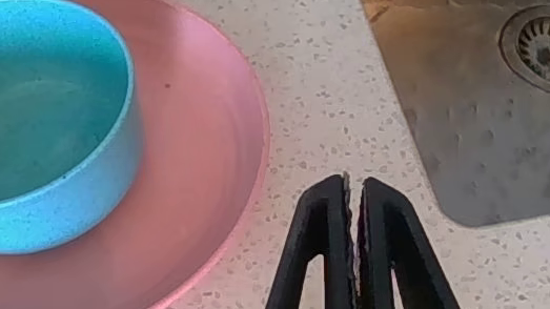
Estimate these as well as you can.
Of the point at (451, 202) and the point at (3, 70), the camera is closer to the point at (3, 70).
From the point at (38, 34) to the point at (3, 70) it is 3 centimeters.
As for the point at (293, 32) and the point at (78, 210), the farther away is the point at (293, 32).
The picture puts the point at (38, 34) at a depth of 32 centimeters.
